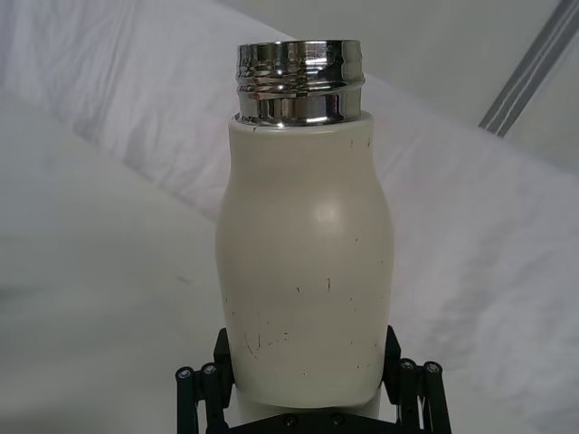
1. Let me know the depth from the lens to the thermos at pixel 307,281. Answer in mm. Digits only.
117
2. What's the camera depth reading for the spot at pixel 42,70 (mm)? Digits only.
717
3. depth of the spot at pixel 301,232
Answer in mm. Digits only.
113
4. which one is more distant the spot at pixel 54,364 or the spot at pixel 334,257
spot at pixel 54,364
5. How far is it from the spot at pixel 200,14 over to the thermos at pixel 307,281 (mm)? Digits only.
615
